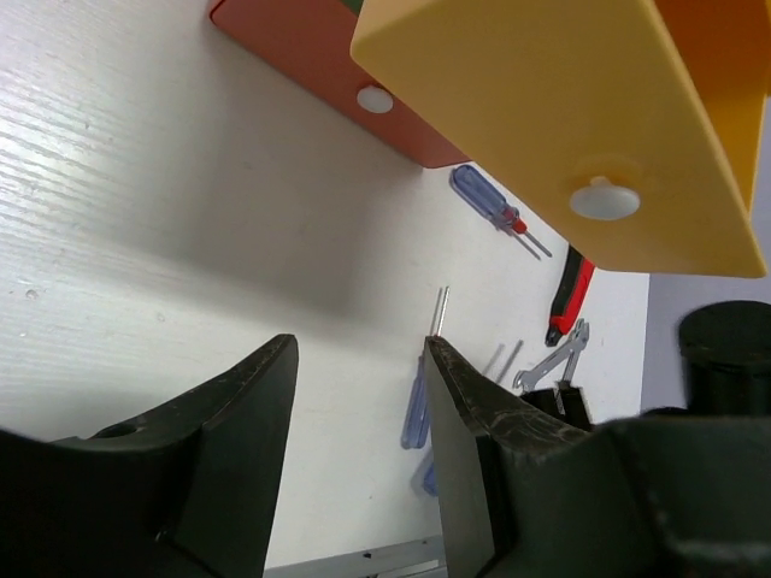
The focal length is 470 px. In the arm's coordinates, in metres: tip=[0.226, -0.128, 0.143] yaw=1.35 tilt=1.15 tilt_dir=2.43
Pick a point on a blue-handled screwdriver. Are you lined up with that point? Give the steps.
Blue-handled screwdriver: at (475, 189)
Where the gripper would land if lowered straight down: (183, 335)
Error right in the picture: about 0.236 m
Error up in the picture: about 0.117 m
Picture right, in the arm's axes = (cos(yaw), sin(yaw)) = (cos(1.35), sin(1.35)) = (0.219, 0.976)
Picture up, in the arm's axes = (-sin(yaw), cos(yaw)) = (-0.976, 0.219)
Move = error right * picture right + error up * picture up = 0.236 * (0.219, 0.976) + 0.117 * (-0.976, 0.219) = (-0.063, 0.256) m
New position = tip + move = (0.226, -0.128) + (-0.063, 0.256) = (0.163, 0.128) m
Length of the move = sqrt((-0.063)^2 + 0.256^2) = 0.264 m
Lined up (within 0.02 m)? 0.264 >= 0.02, so no
